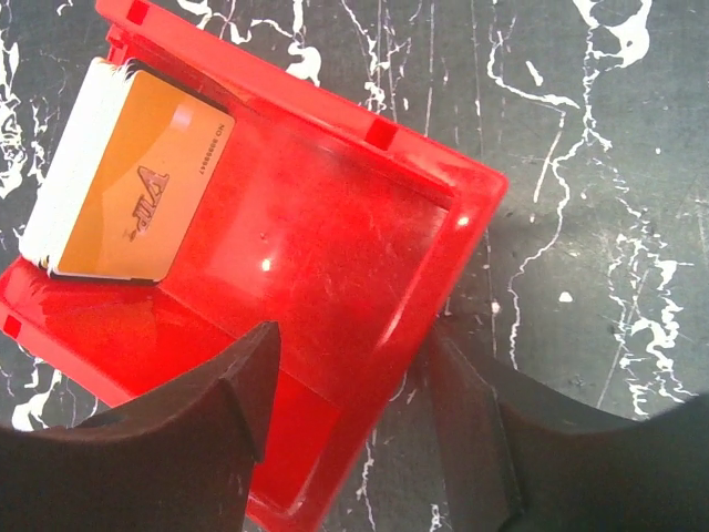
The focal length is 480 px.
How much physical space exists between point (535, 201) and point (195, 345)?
0.153 meters

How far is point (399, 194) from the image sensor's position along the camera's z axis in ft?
0.668

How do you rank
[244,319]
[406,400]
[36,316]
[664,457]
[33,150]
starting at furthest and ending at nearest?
[33,150] > [244,319] > [406,400] > [36,316] > [664,457]

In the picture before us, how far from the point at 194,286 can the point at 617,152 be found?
193 mm

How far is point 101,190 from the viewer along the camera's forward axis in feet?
0.615

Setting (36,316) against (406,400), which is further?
(406,400)

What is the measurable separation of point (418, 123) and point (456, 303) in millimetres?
77

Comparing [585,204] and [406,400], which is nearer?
[585,204]

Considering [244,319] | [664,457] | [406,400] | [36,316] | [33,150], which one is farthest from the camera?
[33,150]

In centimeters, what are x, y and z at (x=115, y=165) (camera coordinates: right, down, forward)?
(-9.3, -3.9, 18.8)

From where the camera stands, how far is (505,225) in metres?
0.192

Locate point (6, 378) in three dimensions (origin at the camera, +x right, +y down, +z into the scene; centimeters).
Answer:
(-19.9, 6.4, 27.2)

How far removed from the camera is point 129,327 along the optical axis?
0.194 meters

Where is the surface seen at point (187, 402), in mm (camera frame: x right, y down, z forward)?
(-29, 24, 83)

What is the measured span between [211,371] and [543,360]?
13.8 cm

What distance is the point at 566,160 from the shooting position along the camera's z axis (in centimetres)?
18.5

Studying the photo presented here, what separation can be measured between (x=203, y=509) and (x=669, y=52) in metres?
0.209

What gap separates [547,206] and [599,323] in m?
0.049

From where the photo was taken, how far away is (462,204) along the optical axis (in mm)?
122

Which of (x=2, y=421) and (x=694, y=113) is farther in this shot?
(x=2, y=421)

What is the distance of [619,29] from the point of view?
17.9 centimetres

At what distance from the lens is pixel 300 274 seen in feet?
0.714

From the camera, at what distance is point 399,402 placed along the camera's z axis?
206 millimetres
